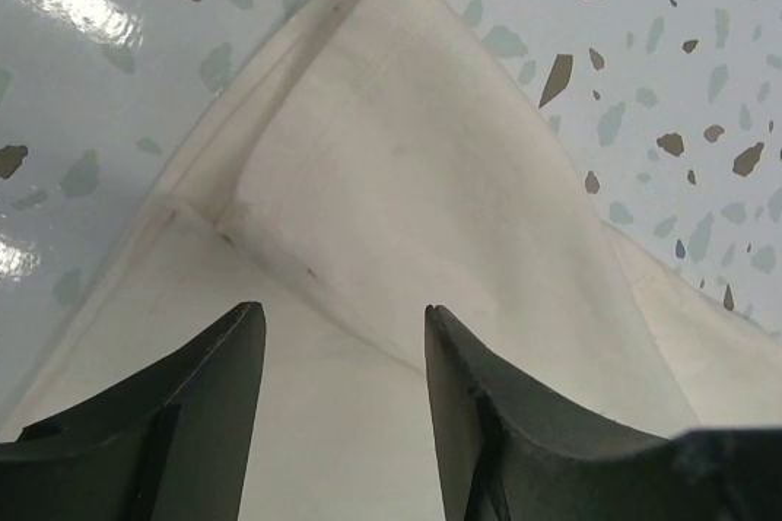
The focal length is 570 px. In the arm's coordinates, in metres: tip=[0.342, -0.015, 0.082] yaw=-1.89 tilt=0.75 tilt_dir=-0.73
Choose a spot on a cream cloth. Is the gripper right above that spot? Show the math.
Cream cloth: pixel (380, 174)
Where the gripper would land: (282, 257)
Offset right in the image ≈ 0.039 m
Offset up in the image ≈ 0.031 m
Image right, in the arm's axes = (cos(yaw), sin(yaw)) = (cos(-1.89), sin(-1.89)) = (-0.314, -0.949)
Image up, in the arm's axes = (-sin(yaw), cos(yaw)) = (0.949, -0.314)
Move = offset right * image right + offset up * image up = 0.039 * (-0.314, -0.949) + 0.031 * (0.949, -0.314) = (0.017, -0.047) m
Goal = tip + move = (0.342, -0.015) + (0.017, -0.047) = (0.359, -0.062) m
Length of the move = sqrt(0.017^2 + (-0.047)^2) = 0.050 m
Lined up (within 0.02 m)? 0.050 >= 0.02, so no
